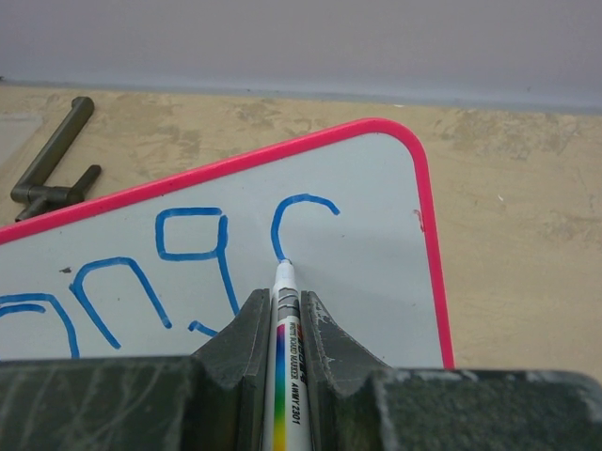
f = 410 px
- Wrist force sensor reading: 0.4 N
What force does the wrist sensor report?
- 0.4 N
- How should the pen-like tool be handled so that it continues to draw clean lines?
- Grip firmly and press lightly.
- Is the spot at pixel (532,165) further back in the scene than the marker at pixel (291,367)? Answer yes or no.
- yes
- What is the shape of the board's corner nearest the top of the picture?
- Rounded
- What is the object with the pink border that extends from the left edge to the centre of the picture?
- It is a white drawing board with blue strokes on it.
